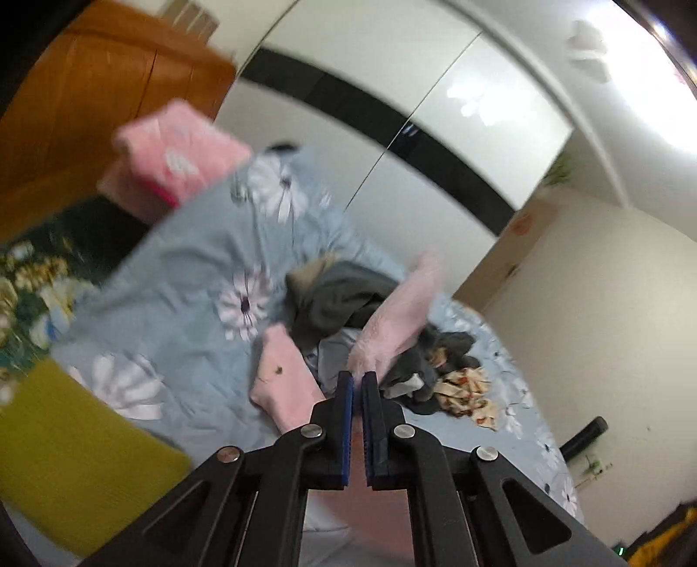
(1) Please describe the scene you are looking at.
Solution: You are looking at a bedroom, tilted in view, with a bed that has a wooden headboard and pale blue-grey floral bedding. A pile of dark, pink and patterned fabric lies on the bed, with an olive-yellow item to the left. Behind it is a glossy white wardrobe with a black band, and your black gripper is at the bottom.
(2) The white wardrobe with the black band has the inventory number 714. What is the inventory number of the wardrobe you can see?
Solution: The wardrobe's inventory number is 714.
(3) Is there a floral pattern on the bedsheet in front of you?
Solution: Yes, large flowers.
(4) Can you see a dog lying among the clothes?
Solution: No, there is no dog in view.
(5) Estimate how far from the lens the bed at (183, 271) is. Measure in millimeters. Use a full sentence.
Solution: The bed at (183, 271) lies at roughly 388 mm from the camera.
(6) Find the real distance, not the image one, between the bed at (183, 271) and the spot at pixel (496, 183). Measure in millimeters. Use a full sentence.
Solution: Taking depth into account, the bed at (183, 271) and the spot at pixel (496, 183) are 1895 mm apart.
